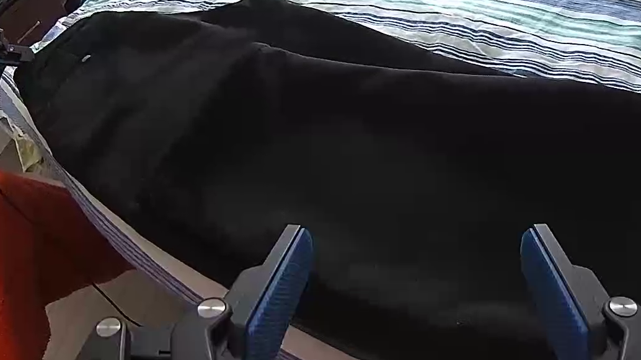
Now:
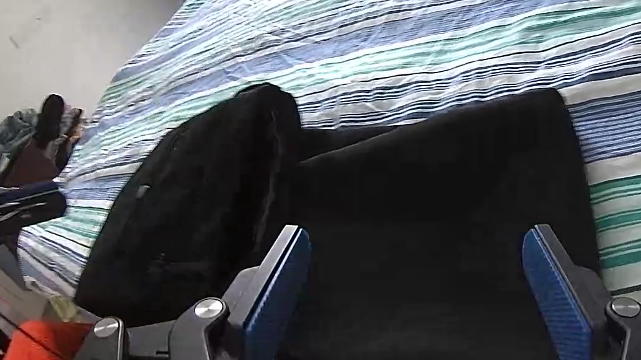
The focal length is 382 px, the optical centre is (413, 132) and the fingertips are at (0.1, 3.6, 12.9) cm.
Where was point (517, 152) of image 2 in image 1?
[633, 149]
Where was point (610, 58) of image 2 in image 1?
out of view
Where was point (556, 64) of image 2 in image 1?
out of view
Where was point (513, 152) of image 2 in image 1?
[630, 147]
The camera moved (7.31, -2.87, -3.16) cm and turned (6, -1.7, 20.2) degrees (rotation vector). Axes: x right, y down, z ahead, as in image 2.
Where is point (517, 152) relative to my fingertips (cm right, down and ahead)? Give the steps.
Match in image 1: (633, 149)
Lens distortion: too large to triangulate
Estimated depth: about 20.5 cm
Right of the camera = (x - centre x) * depth / focal length = (517 - 413) * 20.5 / 382 = 5.6 cm
Down from the camera = (y - centre y) * depth / focal length = (152 - 132) * 20.5 / 382 = 1.1 cm
Offset = (right, down, depth) - fingertips = (5.6, 1.1, 20.5) - (0.1, 3.6, 12.9) = (5.5, -2.5, 7.6) cm
If I closed now, would that point be between the fingertips? no
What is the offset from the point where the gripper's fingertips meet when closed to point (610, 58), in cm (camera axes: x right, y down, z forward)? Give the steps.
Match in image 1: out of view, so can't triangulate
Estimated depth: about 25.1 cm
Right of the camera: about 14.5 cm
Down from the camera: about -5.4 cm
Offset = (right, down, depth) - fingertips = (14.5, -5.4, 25.1) - (0.1, 3.6, 12.9) = (14.4, -9.0, 12.2) cm
If I closed now, would that point be between the fingertips? no
